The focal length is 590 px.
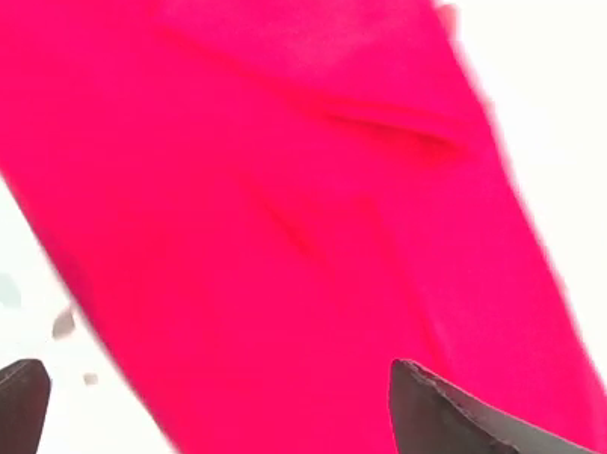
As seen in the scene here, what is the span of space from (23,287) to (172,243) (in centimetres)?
6.3

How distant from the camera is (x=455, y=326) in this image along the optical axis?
1.068 ft

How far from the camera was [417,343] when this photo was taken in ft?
1.025

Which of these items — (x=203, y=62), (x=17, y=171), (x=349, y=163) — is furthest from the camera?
(x=349, y=163)

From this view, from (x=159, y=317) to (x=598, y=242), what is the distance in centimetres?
29.6

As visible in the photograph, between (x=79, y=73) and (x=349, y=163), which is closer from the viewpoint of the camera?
(x=79, y=73)

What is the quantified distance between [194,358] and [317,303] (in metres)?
0.066

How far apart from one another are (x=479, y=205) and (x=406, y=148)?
61 millimetres

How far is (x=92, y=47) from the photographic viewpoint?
23.2 centimetres

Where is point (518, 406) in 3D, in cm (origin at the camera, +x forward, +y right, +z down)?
(34.9, 12.6, 10.6)

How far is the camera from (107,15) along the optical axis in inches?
9.23

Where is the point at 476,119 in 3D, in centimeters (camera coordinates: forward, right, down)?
(33.7, 9.4, -5.8)

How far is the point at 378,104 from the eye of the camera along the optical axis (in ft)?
0.957

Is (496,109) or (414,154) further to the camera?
(496,109)

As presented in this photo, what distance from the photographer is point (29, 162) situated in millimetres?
221

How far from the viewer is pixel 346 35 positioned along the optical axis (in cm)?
29.0

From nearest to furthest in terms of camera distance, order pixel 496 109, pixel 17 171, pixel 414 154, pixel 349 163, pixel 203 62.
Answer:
pixel 17 171, pixel 203 62, pixel 349 163, pixel 414 154, pixel 496 109

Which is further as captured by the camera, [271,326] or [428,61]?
[428,61]

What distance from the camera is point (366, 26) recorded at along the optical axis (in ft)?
0.980

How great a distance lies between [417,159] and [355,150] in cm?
4.2

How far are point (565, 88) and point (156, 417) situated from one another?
0.314 meters

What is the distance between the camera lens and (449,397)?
0.371 ft

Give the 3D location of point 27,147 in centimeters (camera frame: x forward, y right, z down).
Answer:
(22.1, -10.6, -3.1)
